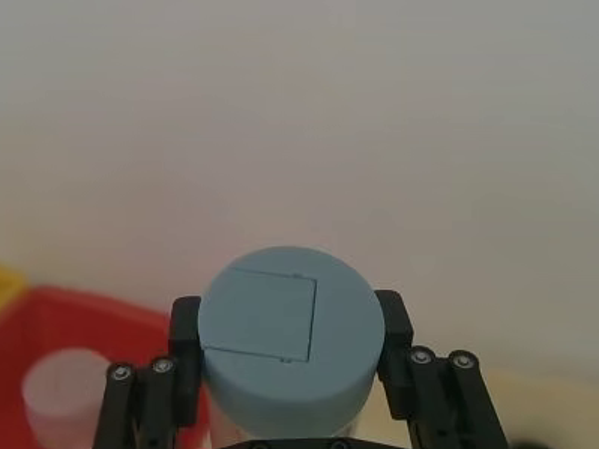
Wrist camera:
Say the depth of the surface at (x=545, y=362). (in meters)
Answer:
Roughly 0.436 metres.
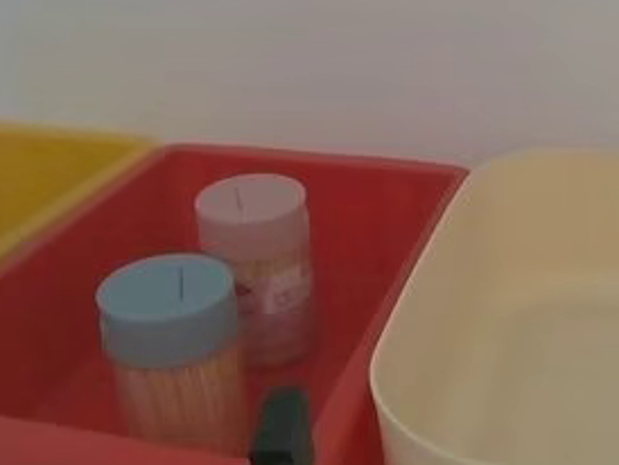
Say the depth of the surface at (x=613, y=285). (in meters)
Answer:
Roughly 0.445 metres.
